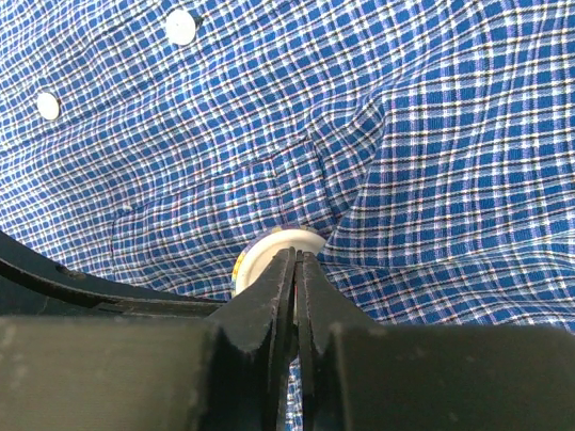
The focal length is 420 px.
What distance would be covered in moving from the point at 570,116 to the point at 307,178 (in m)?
0.08

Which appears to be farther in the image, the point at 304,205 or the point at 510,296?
the point at 304,205

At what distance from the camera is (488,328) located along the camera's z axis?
0.03 metres

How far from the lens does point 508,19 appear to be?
0.376 feet

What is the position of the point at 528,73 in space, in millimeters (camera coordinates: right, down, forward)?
(69, -41, 117)

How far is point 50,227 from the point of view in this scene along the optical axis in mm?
216

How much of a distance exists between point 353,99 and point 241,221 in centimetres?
6.2

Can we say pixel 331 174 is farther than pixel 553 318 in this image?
Yes

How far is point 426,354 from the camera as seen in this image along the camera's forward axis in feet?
0.11

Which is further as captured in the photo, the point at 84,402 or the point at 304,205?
the point at 304,205

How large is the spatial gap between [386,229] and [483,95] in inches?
1.97

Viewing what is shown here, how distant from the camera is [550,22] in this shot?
0.11 metres

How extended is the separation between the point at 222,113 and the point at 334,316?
104 millimetres

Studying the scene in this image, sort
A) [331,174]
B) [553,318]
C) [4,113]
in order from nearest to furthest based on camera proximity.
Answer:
[553,318], [331,174], [4,113]

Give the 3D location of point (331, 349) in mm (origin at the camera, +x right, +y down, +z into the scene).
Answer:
(4, 13, 40)

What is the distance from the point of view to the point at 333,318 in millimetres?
86

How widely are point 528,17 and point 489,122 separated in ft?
0.10

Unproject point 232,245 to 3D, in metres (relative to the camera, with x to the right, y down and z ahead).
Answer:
(-0.022, 0.012, 0.167)

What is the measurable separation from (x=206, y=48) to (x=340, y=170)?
7.1 cm

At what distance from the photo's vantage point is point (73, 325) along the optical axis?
3.5cm

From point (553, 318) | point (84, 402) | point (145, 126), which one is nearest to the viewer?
point (84, 402)

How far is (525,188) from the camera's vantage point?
12.1 centimetres

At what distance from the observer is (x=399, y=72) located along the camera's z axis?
0.434 ft
